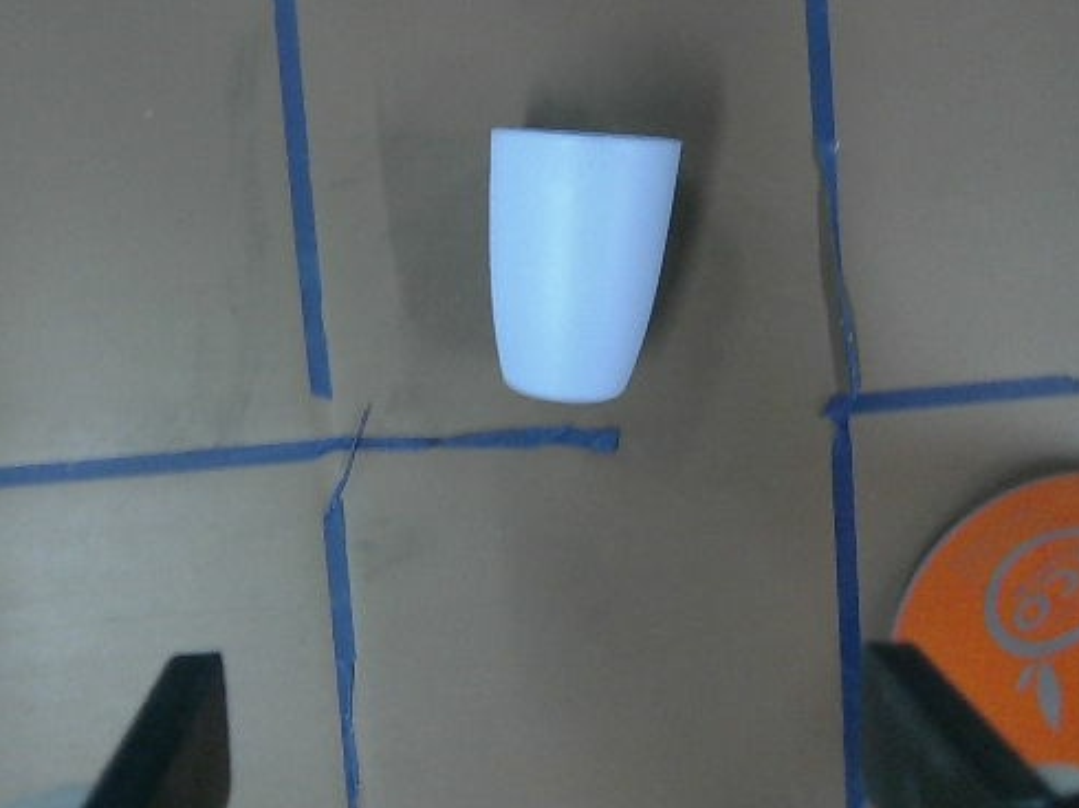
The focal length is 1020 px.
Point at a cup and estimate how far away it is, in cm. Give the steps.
Position in the image: (580, 265)
Edges: (567, 401), (587, 133)
Apparent size = sqrt((587 - 567)**2 + (401 - 133)**2) = 269 px
Real size ~ 10.8 cm
Depth = focal length * real size / apparent size = 1020 * 10.8 / 269 = 41.0 cm
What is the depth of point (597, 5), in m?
0.46
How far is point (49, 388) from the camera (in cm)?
47.2
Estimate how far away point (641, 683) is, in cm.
48.2
